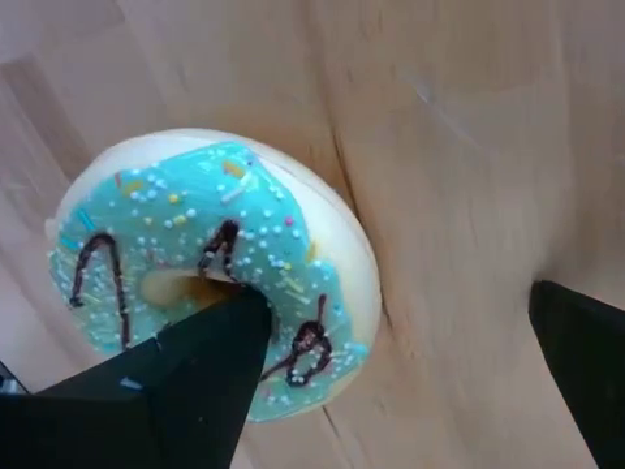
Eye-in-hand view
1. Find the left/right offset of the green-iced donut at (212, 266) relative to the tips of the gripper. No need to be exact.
Left: 4 cm.
